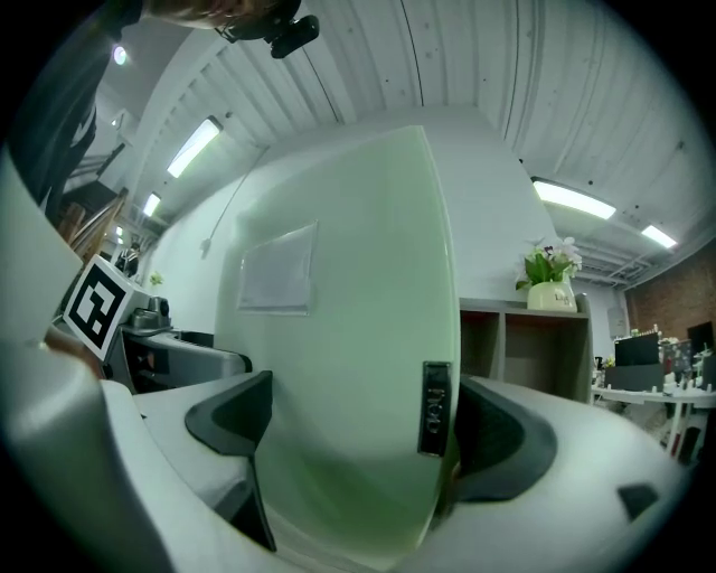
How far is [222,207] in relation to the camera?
1.145 m

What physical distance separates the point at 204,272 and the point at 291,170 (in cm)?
89.7

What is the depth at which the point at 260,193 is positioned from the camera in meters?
0.986

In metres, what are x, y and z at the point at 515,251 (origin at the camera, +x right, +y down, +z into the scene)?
(0.482, -0.107, 0.404)

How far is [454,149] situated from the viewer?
2.078ft

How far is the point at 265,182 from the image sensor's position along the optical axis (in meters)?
1.023

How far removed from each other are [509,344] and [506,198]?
522 mm

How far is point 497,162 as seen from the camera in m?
0.529

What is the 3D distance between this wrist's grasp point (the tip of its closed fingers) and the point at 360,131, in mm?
1405

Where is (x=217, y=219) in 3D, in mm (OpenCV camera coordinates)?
(-1139, -536, 1083)

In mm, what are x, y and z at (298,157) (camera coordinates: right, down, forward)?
(-443, -948, 1028)

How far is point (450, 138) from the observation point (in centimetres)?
67.4

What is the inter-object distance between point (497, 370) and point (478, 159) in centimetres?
85.8

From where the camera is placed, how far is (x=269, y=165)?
114.7cm

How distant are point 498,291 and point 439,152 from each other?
71.5 centimetres

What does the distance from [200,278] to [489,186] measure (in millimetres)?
1641

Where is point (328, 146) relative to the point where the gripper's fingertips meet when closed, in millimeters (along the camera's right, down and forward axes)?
(-201, -1023, 858)

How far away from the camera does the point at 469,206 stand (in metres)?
0.507

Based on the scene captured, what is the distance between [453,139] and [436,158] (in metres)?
0.235

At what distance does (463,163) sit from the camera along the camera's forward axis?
584 millimetres
